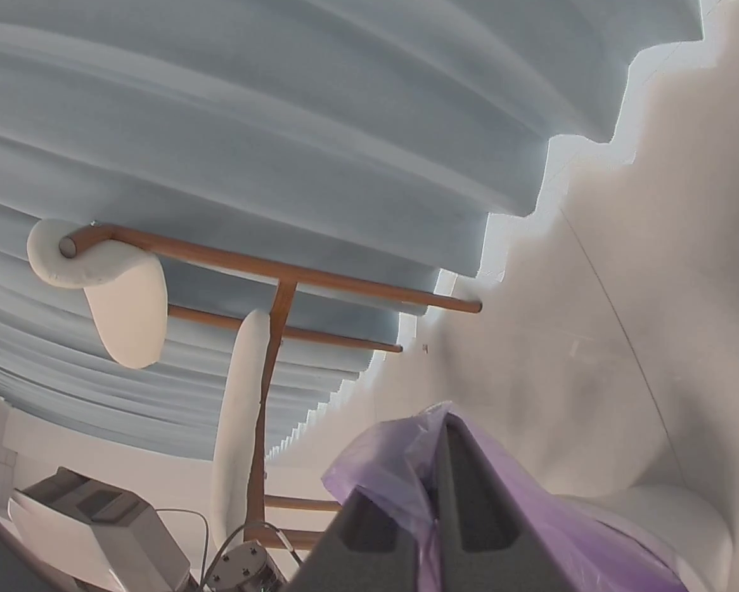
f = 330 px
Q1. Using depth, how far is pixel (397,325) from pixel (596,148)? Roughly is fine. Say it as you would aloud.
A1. sixty-six centimetres

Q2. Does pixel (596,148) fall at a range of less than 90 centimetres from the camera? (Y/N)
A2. Y

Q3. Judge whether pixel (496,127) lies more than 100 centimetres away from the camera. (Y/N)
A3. N

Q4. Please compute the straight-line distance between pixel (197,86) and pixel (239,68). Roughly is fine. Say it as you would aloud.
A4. six centimetres

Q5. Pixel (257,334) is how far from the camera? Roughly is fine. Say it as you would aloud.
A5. forty-seven centimetres

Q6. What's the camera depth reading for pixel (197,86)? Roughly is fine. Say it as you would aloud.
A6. thirty-four centimetres

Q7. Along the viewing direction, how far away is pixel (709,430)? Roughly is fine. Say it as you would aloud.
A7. twenty-three centimetres

